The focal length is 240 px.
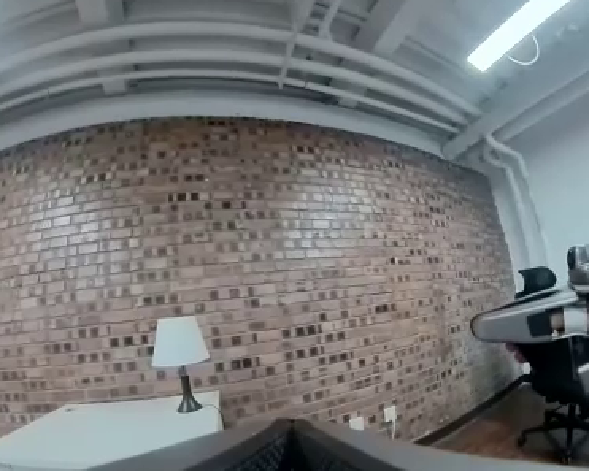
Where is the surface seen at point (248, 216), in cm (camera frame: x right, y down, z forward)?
(-24.9, -10.8, 132.0)

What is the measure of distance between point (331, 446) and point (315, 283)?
1254 mm

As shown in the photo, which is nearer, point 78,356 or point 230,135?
point 78,356

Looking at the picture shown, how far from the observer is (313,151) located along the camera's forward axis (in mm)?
1638

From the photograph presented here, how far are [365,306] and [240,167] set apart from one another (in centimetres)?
110.8

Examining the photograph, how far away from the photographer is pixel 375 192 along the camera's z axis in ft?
5.54

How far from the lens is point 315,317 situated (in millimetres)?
1226

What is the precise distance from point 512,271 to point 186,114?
326.5cm

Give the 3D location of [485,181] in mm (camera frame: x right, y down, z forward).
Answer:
(2134, -727, 2398)

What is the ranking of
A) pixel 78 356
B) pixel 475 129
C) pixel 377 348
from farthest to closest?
pixel 475 129
pixel 377 348
pixel 78 356

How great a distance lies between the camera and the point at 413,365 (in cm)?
131.3

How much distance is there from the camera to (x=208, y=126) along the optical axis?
1.47m

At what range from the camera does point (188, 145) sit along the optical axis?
1379 mm

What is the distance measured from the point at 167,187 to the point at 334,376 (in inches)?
54.41

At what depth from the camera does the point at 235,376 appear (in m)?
0.99

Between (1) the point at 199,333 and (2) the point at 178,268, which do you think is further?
(2) the point at 178,268

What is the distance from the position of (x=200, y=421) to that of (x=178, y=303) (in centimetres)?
59.2

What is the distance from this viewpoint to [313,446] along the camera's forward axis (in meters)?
0.07

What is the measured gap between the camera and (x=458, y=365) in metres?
1.44

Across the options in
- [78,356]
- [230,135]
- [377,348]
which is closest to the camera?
[78,356]

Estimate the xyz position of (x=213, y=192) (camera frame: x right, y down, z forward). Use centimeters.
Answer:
(-43.9, -24.6, 131.0)

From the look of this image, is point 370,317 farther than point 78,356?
Yes

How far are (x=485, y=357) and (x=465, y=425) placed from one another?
2.015 feet
